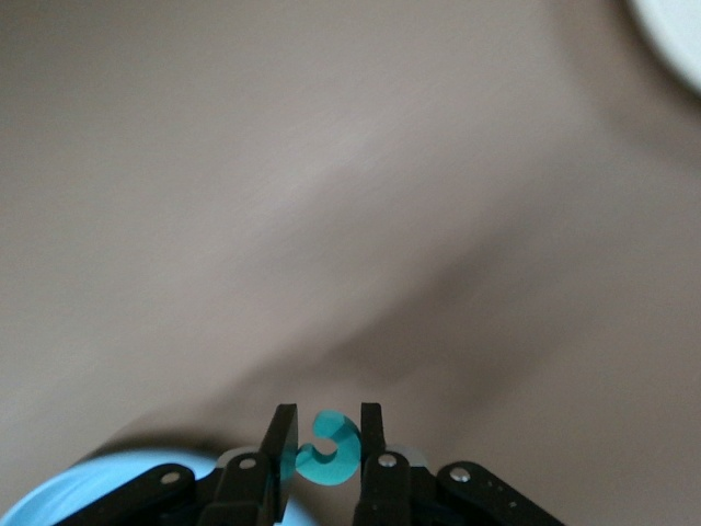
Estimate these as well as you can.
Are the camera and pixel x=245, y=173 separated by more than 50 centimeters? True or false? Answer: false
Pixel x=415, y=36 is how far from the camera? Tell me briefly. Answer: Approximately 20.3 centimeters.
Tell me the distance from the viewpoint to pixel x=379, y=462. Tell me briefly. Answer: Close to 11.7 centimeters.
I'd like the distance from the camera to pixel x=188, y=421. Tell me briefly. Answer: I'd say 22.9 centimeters.
